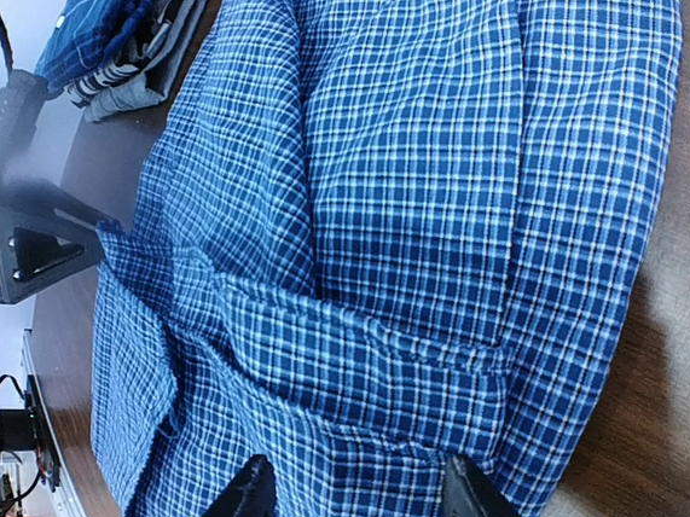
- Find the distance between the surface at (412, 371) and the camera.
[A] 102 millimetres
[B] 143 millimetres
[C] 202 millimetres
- A
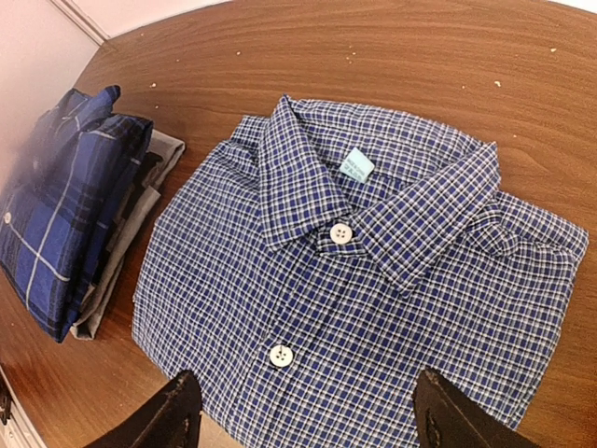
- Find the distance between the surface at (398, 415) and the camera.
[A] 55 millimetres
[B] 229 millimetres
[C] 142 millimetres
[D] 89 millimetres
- C
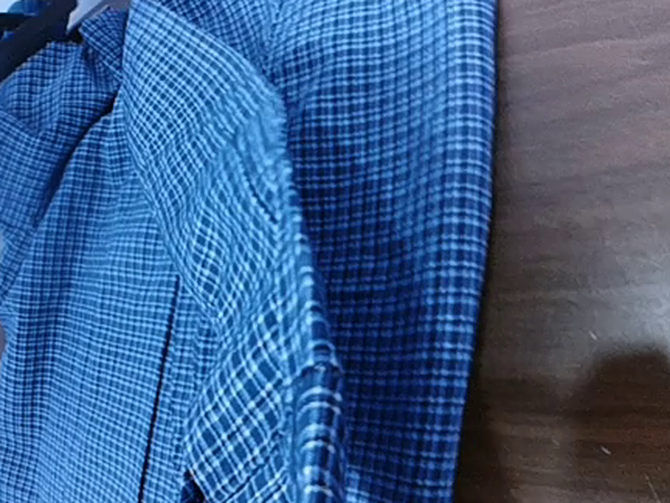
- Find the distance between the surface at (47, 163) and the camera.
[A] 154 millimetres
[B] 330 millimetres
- B
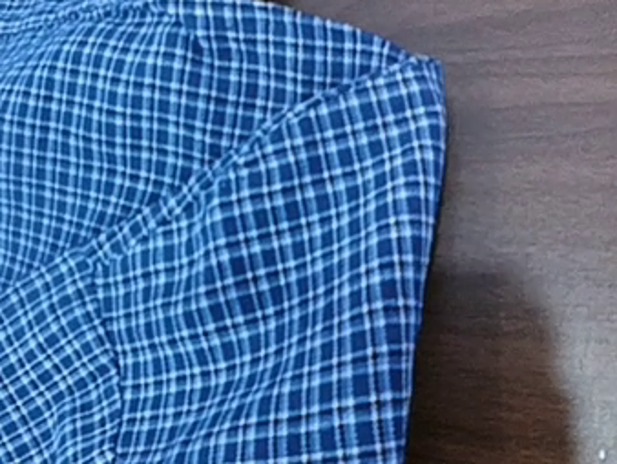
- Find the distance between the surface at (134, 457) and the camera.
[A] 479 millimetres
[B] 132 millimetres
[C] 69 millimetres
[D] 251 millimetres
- B
